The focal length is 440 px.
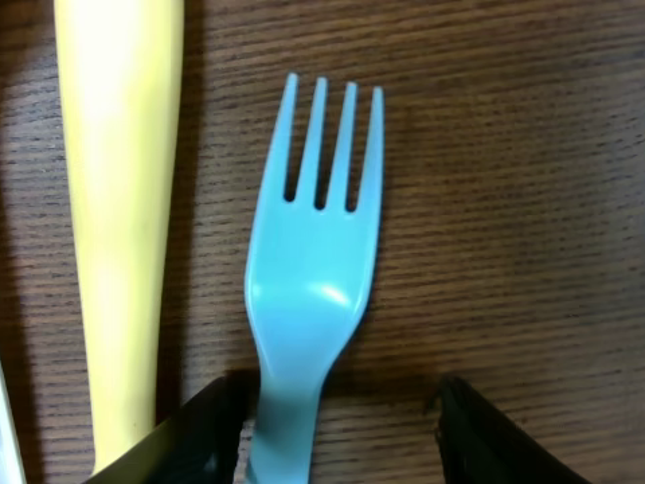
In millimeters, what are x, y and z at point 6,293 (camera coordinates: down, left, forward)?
(11, 68, 97)

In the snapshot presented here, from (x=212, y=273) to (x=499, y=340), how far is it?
0.216 feet

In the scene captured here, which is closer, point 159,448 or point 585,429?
point 159,448

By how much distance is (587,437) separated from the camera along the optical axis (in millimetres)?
102

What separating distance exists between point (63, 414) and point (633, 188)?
137mm

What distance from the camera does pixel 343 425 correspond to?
0.102 metres

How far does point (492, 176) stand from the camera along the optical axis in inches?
3.58

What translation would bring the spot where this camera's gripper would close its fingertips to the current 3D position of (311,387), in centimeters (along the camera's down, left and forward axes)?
(-0.2, 0.6, 0.0)

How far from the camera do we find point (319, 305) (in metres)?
0.091

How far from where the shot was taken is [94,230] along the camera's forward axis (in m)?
0.088

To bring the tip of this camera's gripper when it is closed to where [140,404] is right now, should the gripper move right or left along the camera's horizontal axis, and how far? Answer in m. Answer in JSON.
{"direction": "left", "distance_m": 0.043}

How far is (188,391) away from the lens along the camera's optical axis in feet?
0.329

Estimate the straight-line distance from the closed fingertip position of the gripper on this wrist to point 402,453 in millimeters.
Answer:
24

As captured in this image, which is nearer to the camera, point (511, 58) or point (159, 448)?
point (159, 448)

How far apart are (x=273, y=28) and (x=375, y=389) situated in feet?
0.262

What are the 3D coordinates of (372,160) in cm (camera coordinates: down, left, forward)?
(-1.7, -1.0, 8.9)

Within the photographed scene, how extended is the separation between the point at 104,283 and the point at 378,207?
0.058 meters

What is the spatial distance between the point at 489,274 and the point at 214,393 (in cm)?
6.2

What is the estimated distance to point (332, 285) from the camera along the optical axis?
0.091m

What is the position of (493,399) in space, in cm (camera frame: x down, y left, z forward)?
(3.7, -4.0, 10.0)

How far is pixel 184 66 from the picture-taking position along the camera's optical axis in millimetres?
87

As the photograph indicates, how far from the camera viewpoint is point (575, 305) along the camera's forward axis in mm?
96

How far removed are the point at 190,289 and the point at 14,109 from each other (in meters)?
0.050

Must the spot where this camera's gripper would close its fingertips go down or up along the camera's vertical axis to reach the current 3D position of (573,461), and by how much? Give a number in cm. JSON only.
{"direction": "down", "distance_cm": 2.0}
